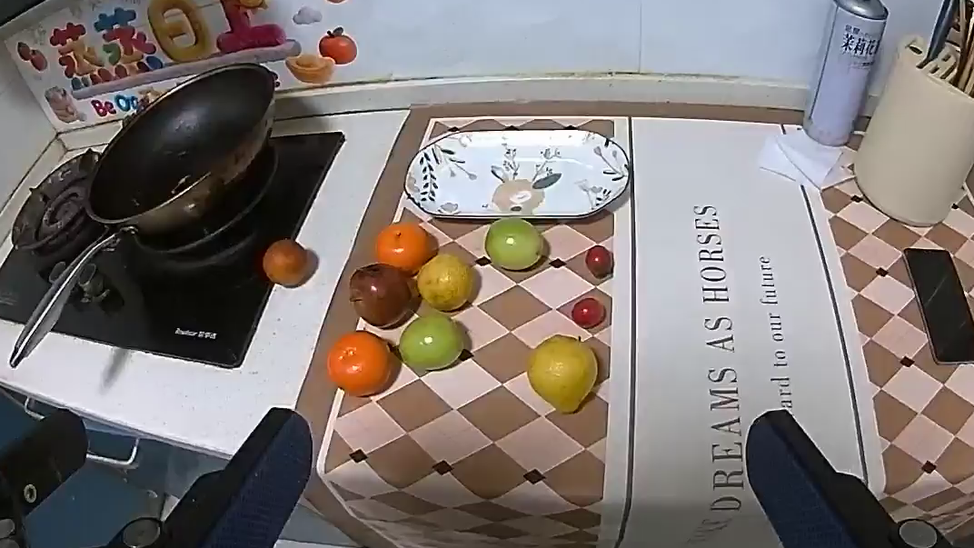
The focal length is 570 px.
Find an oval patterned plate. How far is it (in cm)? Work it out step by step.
Pixel: (521, 175)
Edge pixels: (405, 174), (631, 174)
Size in pixels = 631 - 405 = 226 px
Physical size: about 28.5 cm
Distance = focal length * physical size / size in pixels = 570 * 28.5 / 226 = 71.9 cm
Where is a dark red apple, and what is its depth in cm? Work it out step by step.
Pixel: (381, 294)
Edge pixels: (374, 264), (392, 328)
Size in pixels = sqrt((392 - 374)^2 + (328 - 264)^2) = 66 px
Physical size: about 6.9 cm
Distance = focal length * physical size / size in pixels = 570 * 6.9 / 66 = 59.6 cm
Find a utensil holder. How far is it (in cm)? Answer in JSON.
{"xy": [926, 149], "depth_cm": 52.1}
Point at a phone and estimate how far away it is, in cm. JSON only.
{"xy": [943, 305], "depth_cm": 51.4}
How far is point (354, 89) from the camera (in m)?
0.829
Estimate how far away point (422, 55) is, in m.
0.786
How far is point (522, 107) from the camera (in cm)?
81.2
